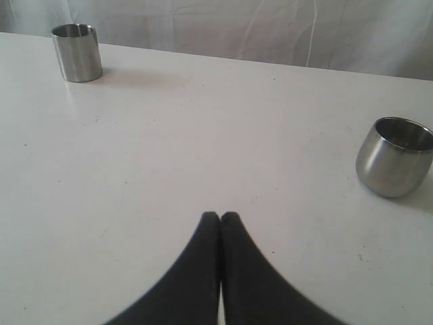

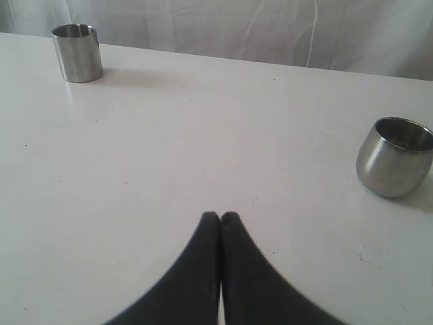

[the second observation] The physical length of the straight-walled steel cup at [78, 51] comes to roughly 0.108 m.
